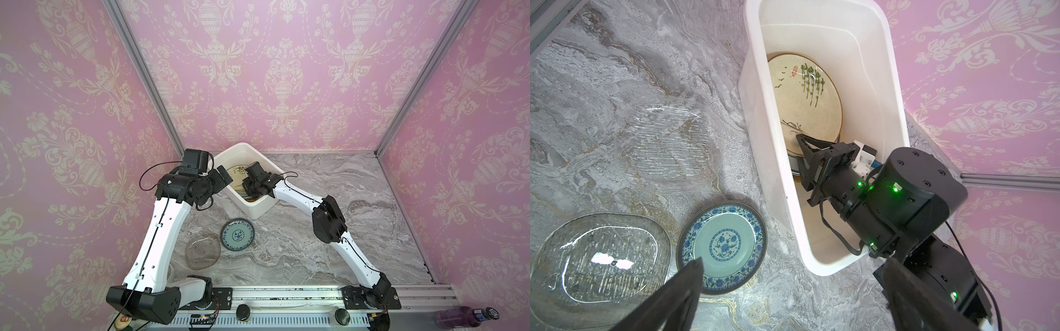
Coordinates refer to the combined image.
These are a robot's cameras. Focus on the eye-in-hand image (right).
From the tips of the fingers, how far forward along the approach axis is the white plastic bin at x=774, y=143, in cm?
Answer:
13 cm
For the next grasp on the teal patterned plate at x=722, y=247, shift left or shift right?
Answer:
left
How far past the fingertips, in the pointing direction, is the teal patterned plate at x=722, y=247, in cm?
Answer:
18 cm
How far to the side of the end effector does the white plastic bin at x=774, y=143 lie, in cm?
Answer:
2 cm to the left
